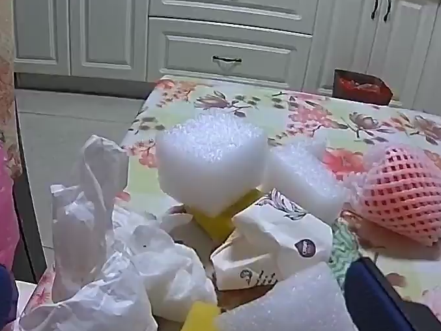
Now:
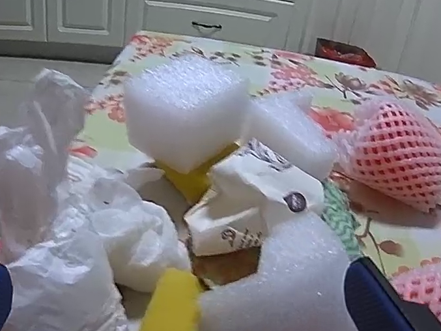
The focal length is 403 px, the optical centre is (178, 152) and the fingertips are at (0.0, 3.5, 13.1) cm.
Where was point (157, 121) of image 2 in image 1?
[187, 173]
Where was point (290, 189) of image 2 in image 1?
[302, 237]
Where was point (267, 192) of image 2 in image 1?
[281, 240]
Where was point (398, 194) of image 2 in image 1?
[403, 230]
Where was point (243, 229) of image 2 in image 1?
[259, 270]
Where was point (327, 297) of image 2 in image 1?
[332, 317]
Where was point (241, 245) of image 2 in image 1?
[257, 283]
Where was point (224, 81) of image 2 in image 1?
[245, 134]
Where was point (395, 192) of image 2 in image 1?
[400, 229]
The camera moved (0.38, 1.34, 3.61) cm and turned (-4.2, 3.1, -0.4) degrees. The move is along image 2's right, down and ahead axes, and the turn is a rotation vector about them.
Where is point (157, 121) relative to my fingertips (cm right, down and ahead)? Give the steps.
In image 1: (187, 173)
Lens distortion: small
Corrected for the turn = (187, 173) rotated by (4.2, -3.1, 0.4) degrees = (165, 143)
Disparity in y = 143 - 121 = 22 px
Pixels from centre = 143 - 152 = -9 px
Depth = (focal length * move down - pixels from centre * move ahead) / disparity = (403 * 1.34 - (-9) * 3.61) / 22 = (540.02 - (-32.49)) / 22 = 572.51 / 22 = 26.0 cm
Right of the camera = (x - centre x) * depth / focal length = (157 - 178) * 26.0 / 403 = -1.4 cm
Down from the camera = (y - centre y) * depth / focal length = (121 - 152) * 26.0 / 403 = -2.0 cm
From the fingertips = (right, down, depth) - fingertips = (-1.4, -2.0, 26.0) - (0.0, 3.5, 13.1) = (-1.4, -5.5, 12.9) cm
Between the fingers? no
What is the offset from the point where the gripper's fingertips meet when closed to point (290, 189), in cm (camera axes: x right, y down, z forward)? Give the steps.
In image 1: (302, 237)
Lens distortion: too large to triangulate
Depth ~ 22.8 cm
Right of the camera ~ 6.6 cm
Down from the camera ~ 2.2 cm
From the fingertips = (right, down, depth) - fingertips = (6.6, 2.2, 22.8) - (0.0, 3.5, 13.1) = (6.6, -1.3, 9.7) cm
Between the fingers? no
